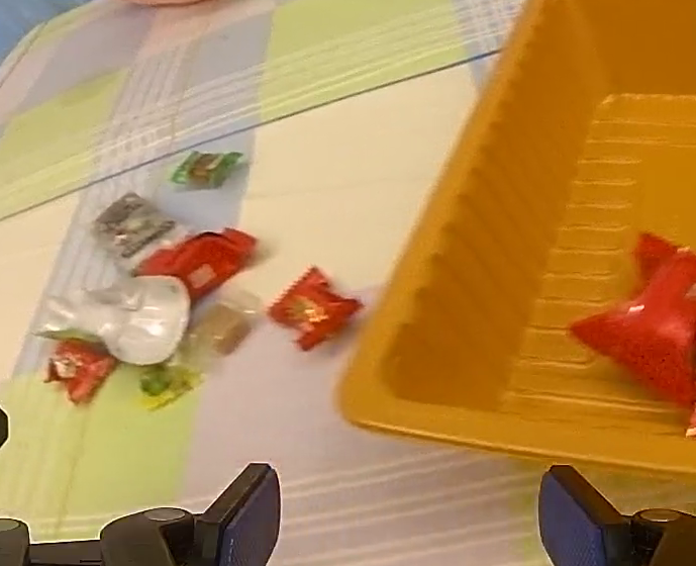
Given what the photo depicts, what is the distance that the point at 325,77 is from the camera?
510 millimetres

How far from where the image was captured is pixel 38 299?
1.551ft

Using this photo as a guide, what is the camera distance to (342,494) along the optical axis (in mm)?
293

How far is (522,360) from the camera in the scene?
300mm

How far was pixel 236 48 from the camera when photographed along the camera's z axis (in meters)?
0.60

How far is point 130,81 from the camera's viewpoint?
2.107ft

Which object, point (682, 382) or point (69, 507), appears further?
point (69, 507)

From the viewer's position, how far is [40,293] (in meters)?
0.48

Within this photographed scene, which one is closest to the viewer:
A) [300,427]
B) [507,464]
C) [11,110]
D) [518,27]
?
[507,464]

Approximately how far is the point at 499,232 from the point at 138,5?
633 mm

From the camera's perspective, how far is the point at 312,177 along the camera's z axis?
1.449ft

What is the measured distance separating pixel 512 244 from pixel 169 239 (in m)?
0.21

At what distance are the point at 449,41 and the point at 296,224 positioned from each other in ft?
0.56

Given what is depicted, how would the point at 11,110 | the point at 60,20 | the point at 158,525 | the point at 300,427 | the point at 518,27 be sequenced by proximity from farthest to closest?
the point at 60,20
the point at 11,110
the point at 518,27
the point at 300,427
the point at 158,525

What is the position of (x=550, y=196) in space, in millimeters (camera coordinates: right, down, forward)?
(91, -40, 336)

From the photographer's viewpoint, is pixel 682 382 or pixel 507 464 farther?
pixel 507 464

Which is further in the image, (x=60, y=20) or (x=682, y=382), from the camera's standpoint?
(x=60, y=20)

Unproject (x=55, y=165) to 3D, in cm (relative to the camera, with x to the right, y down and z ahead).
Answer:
(-24.2, -9.7, 58.9)

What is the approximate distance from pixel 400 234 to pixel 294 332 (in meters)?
0.07

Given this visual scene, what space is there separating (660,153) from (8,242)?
45.6cm

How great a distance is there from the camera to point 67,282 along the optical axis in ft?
1.54

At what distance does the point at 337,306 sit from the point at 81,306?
6.28 inches

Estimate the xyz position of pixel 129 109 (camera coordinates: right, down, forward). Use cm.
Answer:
(-18.1, -14.3, 60.0)
